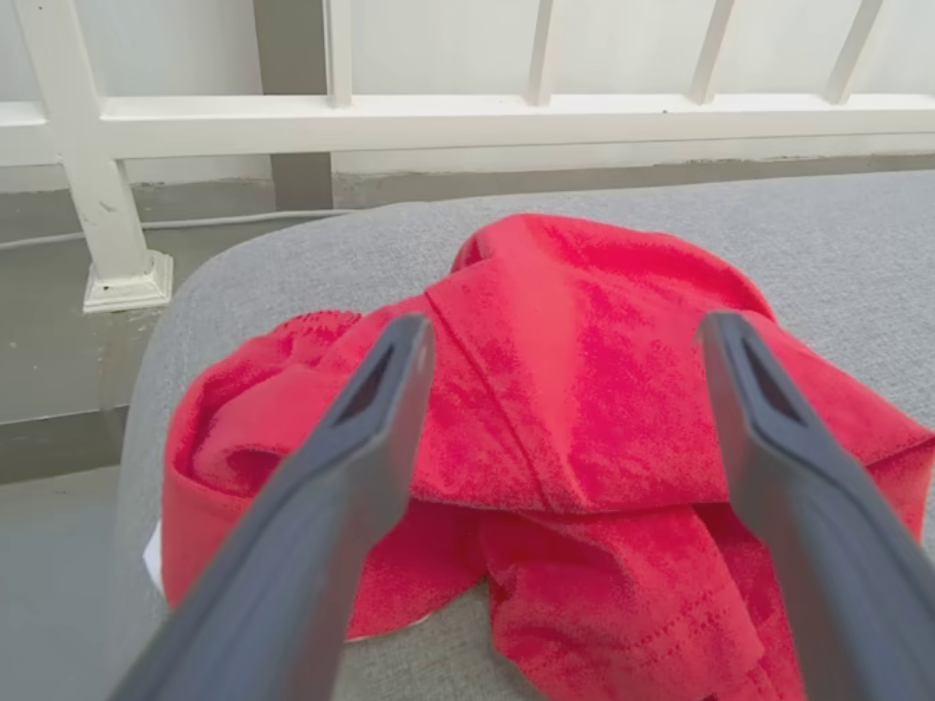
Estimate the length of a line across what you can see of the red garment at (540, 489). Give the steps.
Physical size ~ 12.8 cm
Endpoints: (495, 647), (616, 229)
Size in the image = sqrt((616 - 495)**2 + (647 - 229)**2) = 435 px
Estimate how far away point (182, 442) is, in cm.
15.9
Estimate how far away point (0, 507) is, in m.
0.533
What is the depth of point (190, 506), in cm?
15.4
